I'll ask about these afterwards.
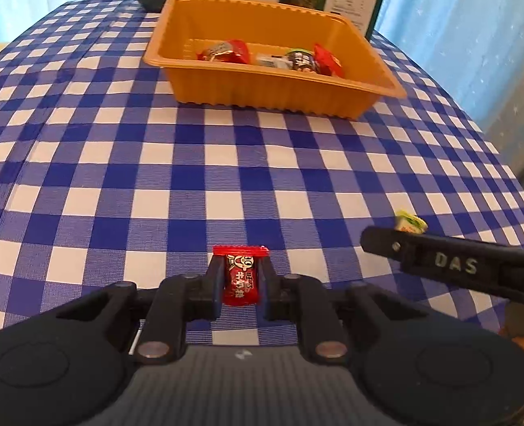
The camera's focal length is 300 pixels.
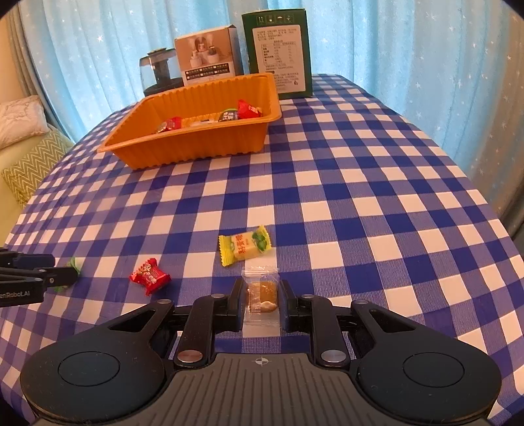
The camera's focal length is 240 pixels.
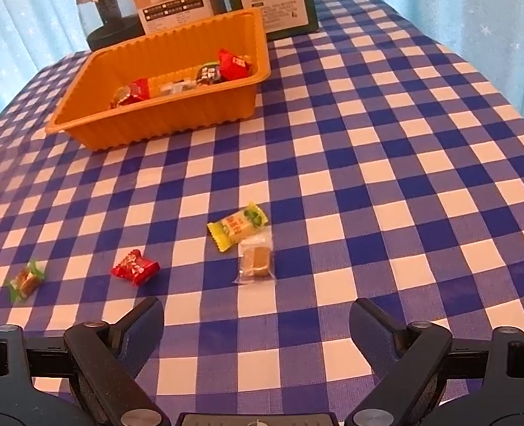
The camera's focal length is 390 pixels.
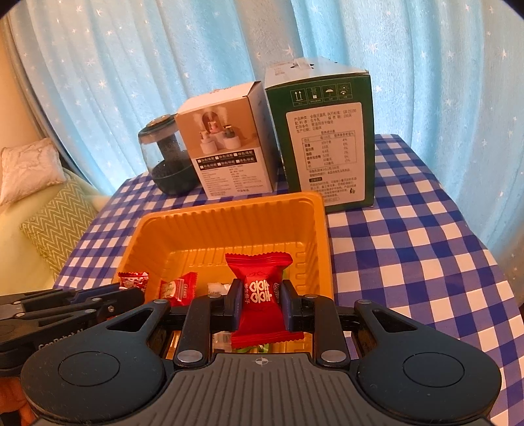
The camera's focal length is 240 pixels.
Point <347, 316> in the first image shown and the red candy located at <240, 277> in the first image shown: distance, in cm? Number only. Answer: 6.1
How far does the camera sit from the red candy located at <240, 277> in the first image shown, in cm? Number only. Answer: 13.8
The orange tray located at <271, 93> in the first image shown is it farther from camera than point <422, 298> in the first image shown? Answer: Yes.
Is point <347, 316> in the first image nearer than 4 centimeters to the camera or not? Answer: No.
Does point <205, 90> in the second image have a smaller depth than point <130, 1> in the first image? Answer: Yes.
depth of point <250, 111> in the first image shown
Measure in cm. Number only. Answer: 30.9
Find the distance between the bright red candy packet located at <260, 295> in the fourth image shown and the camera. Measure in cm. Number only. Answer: 13.0
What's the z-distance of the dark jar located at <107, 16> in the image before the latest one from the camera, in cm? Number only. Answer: 67.5
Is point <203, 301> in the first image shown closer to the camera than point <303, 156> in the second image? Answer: Yes.
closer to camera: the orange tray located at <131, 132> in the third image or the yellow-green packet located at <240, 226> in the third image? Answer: yellow-green packet
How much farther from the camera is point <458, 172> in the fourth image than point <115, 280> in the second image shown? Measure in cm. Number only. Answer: 31.5
